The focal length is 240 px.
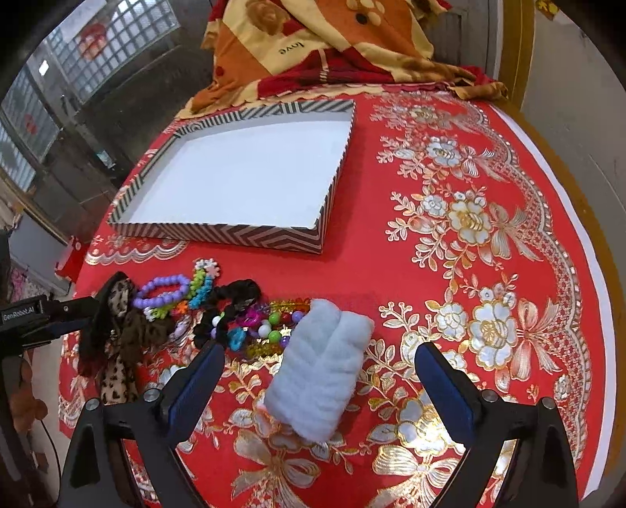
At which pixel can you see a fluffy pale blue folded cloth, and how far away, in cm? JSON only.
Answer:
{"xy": [321, 364], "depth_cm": 12.7}

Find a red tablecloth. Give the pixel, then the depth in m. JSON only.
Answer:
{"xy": [430, 281], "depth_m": 0.175}

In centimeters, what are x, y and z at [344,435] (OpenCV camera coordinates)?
(1.9, 10.8, 13.8)

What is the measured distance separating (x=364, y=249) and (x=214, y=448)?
0.207 meters

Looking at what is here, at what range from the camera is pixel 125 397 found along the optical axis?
0.147 meters

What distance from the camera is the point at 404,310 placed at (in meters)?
0.169

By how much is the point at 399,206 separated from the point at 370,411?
177mm

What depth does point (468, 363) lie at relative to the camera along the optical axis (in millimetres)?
142

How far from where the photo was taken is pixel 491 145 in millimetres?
234

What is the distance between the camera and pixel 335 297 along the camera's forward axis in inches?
7.24

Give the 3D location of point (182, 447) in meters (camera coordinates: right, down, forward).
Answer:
(-0.115, 0.147, 0.145)

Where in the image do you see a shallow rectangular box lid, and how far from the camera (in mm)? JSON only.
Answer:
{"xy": [219, 237], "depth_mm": 207}

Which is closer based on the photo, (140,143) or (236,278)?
(236,278)

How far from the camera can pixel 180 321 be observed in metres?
0.195

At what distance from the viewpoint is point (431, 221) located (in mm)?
198

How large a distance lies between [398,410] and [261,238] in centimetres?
16.9

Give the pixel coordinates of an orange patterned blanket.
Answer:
(313, 43)

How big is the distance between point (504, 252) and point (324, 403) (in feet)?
0.650

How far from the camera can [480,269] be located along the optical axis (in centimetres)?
17.0

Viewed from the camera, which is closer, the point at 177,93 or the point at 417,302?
the point at 417,302

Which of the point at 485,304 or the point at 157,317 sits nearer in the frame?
the point at 485,304
